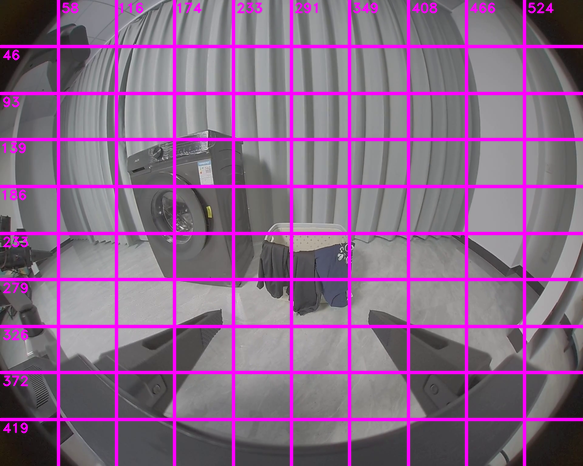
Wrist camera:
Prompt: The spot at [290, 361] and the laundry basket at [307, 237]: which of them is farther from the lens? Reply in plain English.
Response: Comparing the laundry basket at [307, 237] and the spot at [290, 361], the more distant object is the laundry basket at [307, 237].

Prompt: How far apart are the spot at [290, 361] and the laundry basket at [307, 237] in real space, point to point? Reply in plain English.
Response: Going straight from the spot at [290, 361] to the laundry basket at [307, 237] covers 0.607 m.

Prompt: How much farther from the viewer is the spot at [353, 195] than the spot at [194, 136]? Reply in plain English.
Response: Compared with the spot at [194, 136], the spot at [353, 195] is farther from the lens by 0.626 m.

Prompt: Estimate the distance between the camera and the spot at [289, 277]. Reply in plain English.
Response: The range from the camera to the spot at [289, 277] is 0.662 m.

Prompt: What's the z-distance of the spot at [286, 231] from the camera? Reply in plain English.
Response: The spot at [286, 231] sits 0.878 m from the camera.

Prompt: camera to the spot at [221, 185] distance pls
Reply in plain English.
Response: The picture puts the spot at [221, 185] at a depth of 0.680 m.

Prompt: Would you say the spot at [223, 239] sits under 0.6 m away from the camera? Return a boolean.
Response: False

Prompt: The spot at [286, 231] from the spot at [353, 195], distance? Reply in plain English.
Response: Measured point to point, the spot at [286, 231] and the spot at [353, 195] are 0.648 m apart.

